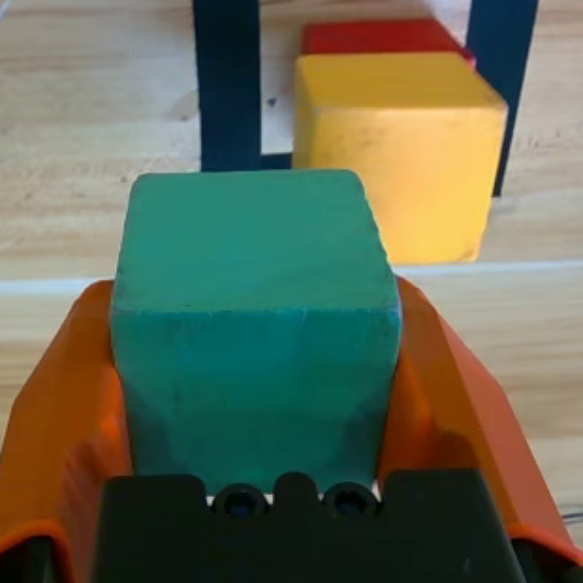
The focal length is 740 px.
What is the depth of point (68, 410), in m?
0.104
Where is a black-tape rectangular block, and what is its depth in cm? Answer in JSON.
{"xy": [224, 32], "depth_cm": 22.2}
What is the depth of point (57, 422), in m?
0.102
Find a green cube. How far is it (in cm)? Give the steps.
Position in the image: (254, 305)
Edges: (113, 334), (401, 326)
Apparent size = √((401 - 113)² + (334 - 326)²) = 288 px
Physical size ≈ 4.1 cm
Depth = focal length · physical size / apparent size = 740 · 4.1 / 288 = 10.5 cm
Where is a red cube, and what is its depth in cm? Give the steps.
Position in the image: (380, 36)
Edges: (304, 31), (458, 41)
Apparent size = √((458 - 304)² + (41 - 31)²) = 154 px
Physical size ≈ 4.3 cm
Depth = focal length · physical size / apparent size = 740 · 4.3 / 154 = 20.7 cm
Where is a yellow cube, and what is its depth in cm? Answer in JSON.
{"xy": [393, 157], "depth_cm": 15.8}
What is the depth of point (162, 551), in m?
0.073
